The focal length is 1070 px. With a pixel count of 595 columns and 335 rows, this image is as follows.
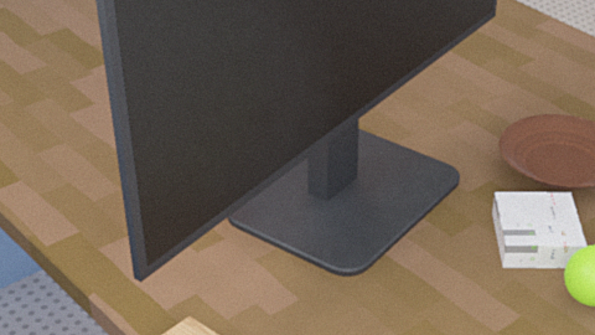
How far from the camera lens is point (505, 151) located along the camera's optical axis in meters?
1.159

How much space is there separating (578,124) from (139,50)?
24.02 inches

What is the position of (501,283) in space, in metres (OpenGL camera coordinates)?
(0.196, -0.111, -1.014)

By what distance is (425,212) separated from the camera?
109.7cm

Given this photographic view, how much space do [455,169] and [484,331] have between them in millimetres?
245

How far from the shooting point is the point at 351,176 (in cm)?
113.3

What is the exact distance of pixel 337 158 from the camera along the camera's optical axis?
3.592 feet

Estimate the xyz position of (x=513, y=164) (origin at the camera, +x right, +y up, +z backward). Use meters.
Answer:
(0.233, 0.004, -1.141)

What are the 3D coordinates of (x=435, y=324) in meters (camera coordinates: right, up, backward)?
(0.126, -0.144, -0.969)

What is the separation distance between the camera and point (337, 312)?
985mm

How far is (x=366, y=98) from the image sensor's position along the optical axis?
107.9cm

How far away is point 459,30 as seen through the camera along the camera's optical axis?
1.200 metres

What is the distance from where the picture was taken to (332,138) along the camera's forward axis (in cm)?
105.3

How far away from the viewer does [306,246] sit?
1.049 meters

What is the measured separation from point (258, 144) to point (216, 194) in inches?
2.42
